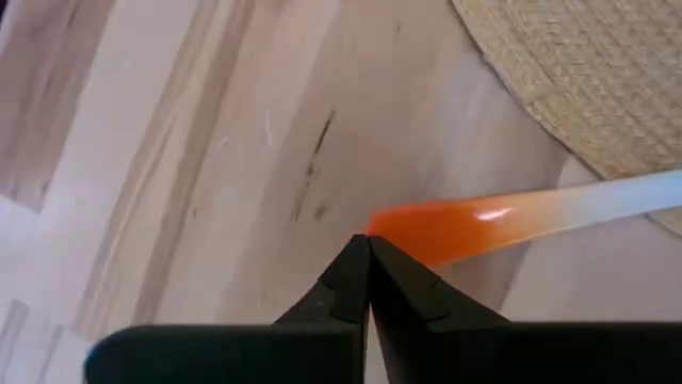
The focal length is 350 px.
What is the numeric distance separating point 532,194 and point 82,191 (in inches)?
6.38

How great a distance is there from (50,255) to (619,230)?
20.3 cm

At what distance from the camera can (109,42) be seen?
0.133 m

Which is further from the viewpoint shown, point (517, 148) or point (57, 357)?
point (57, 357)

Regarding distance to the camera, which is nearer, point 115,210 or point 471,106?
point 471,106

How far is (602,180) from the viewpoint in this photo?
0.102m

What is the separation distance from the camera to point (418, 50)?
11.1 cm

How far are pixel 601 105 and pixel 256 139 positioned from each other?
109mm

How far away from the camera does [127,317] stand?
0.132 meters

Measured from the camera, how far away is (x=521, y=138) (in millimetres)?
106

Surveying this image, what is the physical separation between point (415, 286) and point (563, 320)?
6.3cm

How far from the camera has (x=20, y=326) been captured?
14.1 centimetres

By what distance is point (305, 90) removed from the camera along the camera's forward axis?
118mm

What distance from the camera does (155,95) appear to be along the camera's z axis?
0.423 ft

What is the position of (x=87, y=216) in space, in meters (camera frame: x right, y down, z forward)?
(-0.099, 0.009, 0.135)

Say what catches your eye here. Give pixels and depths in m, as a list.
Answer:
- orange-handled knife [501,220]: 0.102 m

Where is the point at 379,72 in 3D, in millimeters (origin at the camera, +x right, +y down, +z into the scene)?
(13, -40, 114)
